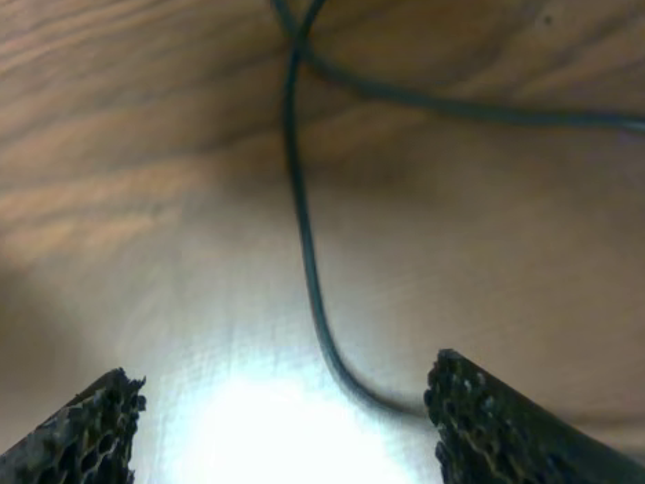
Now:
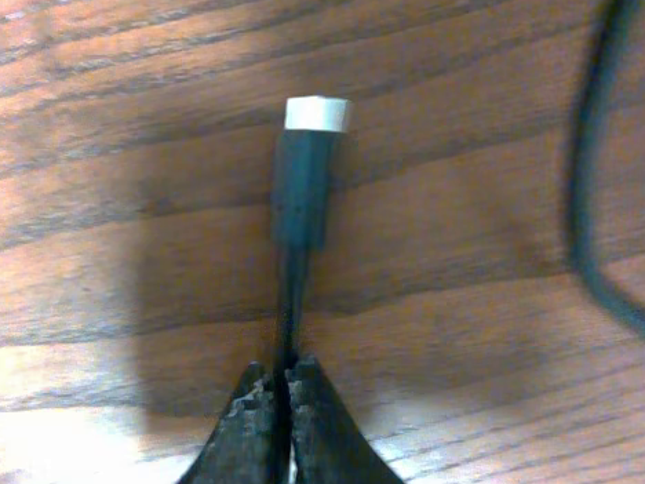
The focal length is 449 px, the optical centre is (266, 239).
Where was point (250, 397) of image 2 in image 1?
on the gripper
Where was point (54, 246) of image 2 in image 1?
[54, 136]
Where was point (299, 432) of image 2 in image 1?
on the gripper
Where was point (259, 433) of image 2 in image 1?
on the gripper
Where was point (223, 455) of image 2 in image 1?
on the gripper
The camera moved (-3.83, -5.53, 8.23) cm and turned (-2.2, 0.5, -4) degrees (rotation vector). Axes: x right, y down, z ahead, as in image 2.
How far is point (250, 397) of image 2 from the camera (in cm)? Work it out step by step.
Match in image 1: it moves with the camera, so can't triangulate
Estimated depth ≈ 8.4 cm
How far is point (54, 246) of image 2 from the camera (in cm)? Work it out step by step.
Match in image 1: (54, 136)
Lens distortion: small
Corrected for the turn = (54, 136) rotated by (2.2, -0.5, 4) degrees = (55, 102)
Parallax in y = 102 - 246 = -144 px
Pixels from centre = 102 - 239 = -137 px
Depth = (focal length * move down - pixels from centre * move ahead) / parallax = (449 * (-5.53) - (-137) * 8.23) / (-144) = (-2482.97 - (-1127.51)) / (-144) = -1355.46 / (-144) = 9.4 cm
